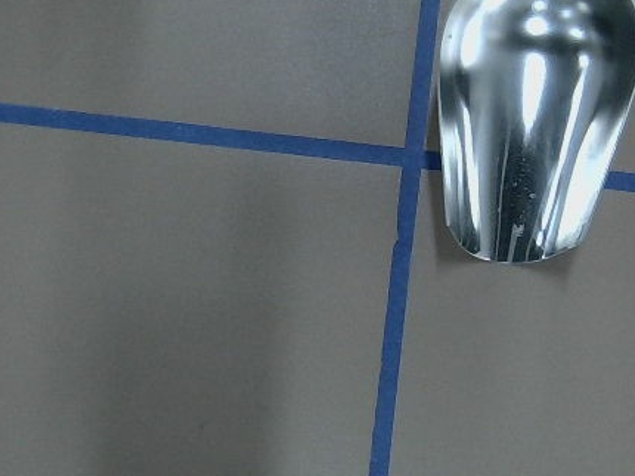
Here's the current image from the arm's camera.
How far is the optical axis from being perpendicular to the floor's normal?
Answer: 83 degrees.
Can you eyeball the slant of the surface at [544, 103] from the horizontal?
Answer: 10 degrees.
